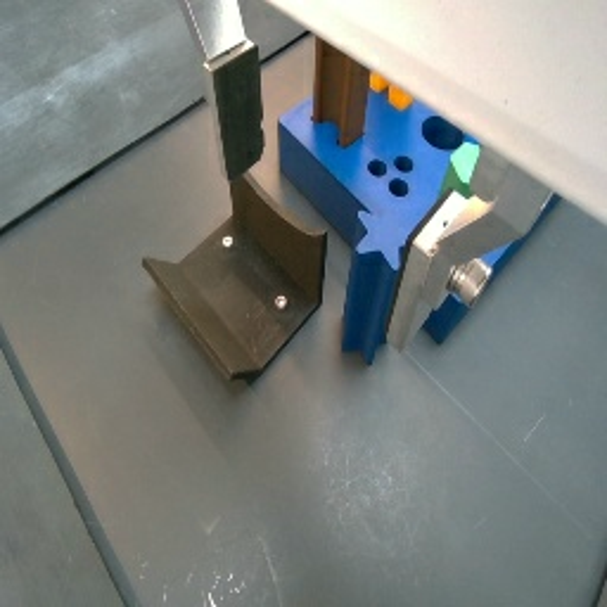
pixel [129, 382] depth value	31 cm.
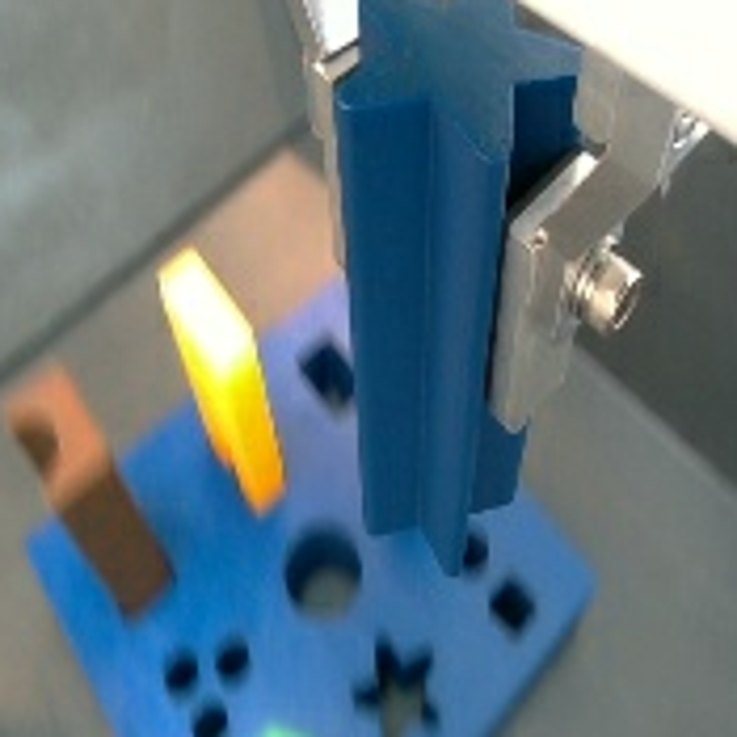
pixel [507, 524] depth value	37 cm.
